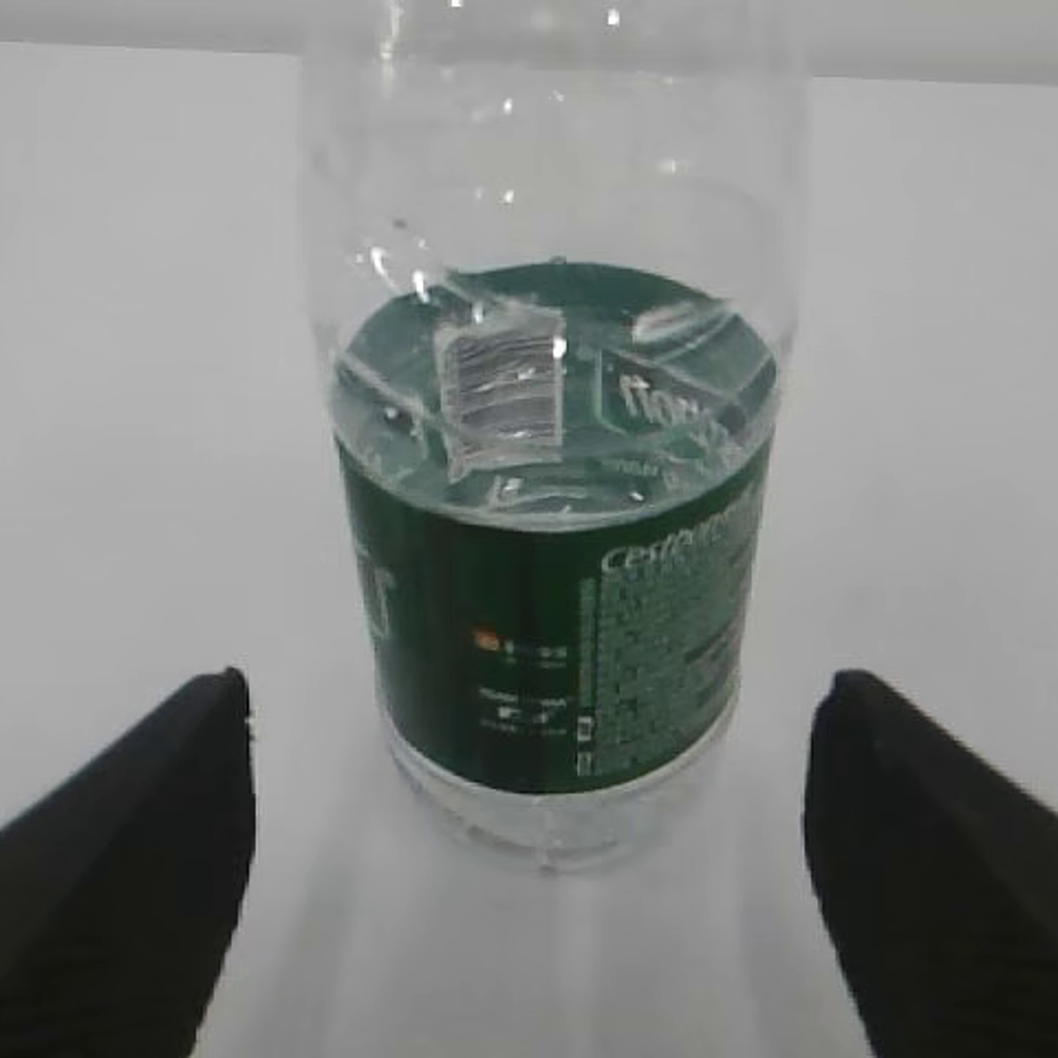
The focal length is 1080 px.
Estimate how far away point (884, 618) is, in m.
0.215
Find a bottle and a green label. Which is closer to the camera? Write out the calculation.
Bottle: at (554, 186), depth ≈ 34.7 cm
Green label: at (554, 662), depth ≈ 13.8 cm
Depths: 13.8 < 34.7
Closer: green label
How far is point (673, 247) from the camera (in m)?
0.319
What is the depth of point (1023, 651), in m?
0.208
